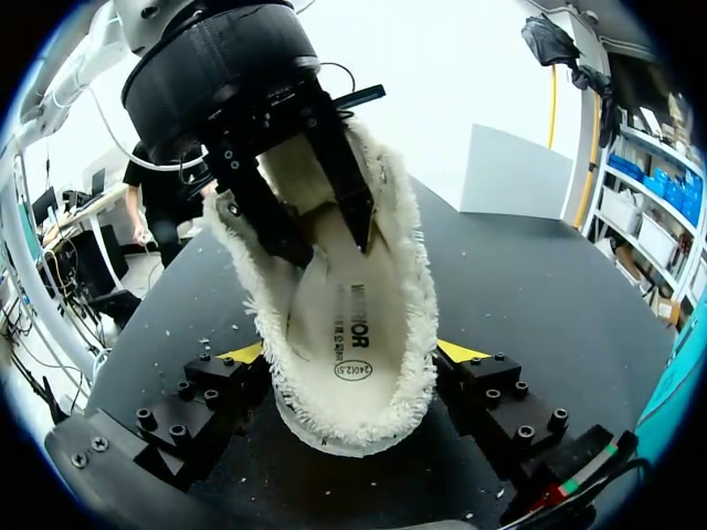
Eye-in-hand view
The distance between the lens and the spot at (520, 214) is 34 cm.
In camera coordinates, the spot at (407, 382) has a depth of 8 cm.
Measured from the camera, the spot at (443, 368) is 8 cm away.
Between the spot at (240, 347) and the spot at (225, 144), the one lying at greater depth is the spot at (240, 347).
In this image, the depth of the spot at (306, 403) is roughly 7 cm.
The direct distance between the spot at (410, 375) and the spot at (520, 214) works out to 41 cm.
